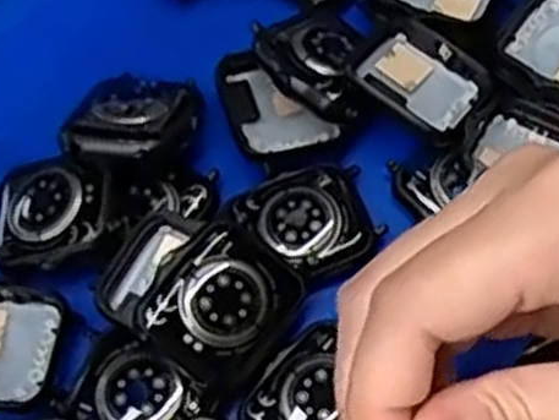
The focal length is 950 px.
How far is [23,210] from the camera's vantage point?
291 mm

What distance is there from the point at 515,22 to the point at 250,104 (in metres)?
0.091

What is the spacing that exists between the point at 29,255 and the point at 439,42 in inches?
5.62

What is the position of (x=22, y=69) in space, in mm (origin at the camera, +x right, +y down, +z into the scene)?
(-87, -48, 338)

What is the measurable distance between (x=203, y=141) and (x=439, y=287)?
5.65 inches

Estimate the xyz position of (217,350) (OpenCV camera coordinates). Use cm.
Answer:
(-1.7, 3.8, 26.1)

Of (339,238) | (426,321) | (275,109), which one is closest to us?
(426,321)

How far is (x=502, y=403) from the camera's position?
0.191 m

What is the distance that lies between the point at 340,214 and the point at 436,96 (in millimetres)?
51

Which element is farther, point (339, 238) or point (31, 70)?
point (31, 70)

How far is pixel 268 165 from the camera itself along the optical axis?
29.6cm

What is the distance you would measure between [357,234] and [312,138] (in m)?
0.037

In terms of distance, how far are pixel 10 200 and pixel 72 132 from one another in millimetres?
28

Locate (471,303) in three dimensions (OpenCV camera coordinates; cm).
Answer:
(3.7, 1.8, 18.1)

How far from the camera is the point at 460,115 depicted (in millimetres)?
296

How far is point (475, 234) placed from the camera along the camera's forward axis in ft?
0.604

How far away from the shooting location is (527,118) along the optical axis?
0.969ft

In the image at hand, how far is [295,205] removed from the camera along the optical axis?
11.29 inches

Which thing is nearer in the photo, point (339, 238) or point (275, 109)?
point (339, 238)

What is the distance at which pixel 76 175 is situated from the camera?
292mm

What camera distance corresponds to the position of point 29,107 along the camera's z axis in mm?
332

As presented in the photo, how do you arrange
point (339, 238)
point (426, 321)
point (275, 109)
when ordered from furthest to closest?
point (275, 109) > point (339, 238) > point (426, 321)
